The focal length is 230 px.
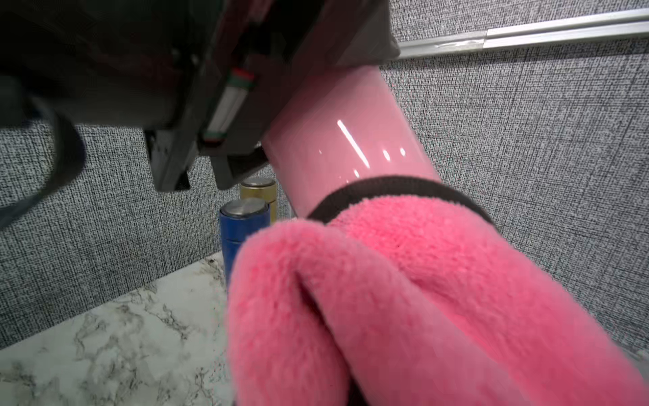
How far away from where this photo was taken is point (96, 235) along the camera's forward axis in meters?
0.433

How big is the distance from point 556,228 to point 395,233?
0.572 m

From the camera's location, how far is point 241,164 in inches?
4.52

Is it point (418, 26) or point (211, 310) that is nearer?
point (211, 310)

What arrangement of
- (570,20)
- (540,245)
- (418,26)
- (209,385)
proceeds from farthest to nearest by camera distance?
(418,26), (540,245), (570,20), (209,385)

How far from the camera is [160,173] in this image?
3.54 inches

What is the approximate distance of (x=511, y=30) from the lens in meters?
0.403

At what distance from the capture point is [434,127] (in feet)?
1.753

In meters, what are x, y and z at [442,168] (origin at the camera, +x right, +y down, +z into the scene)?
(0.302, -0.065, 0.541)

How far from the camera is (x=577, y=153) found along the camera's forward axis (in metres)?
0.393

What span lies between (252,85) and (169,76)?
21mm

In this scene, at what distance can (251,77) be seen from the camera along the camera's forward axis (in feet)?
0.203

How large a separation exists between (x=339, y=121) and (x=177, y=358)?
420mm

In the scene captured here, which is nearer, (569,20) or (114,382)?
(114,382)

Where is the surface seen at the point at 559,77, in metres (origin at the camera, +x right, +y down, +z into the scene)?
(0.422, -0.193, 0.391)

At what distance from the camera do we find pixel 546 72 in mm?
400

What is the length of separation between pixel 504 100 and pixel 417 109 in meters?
0.164

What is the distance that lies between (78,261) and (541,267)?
892 millimetres

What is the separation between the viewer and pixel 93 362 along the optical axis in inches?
13.01

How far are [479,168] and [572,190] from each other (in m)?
0.145

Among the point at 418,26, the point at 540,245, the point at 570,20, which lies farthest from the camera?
the point at 418,26

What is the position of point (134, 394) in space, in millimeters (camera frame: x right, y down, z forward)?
(-237, 241, 297)

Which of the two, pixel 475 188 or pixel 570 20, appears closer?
pixel 570 20
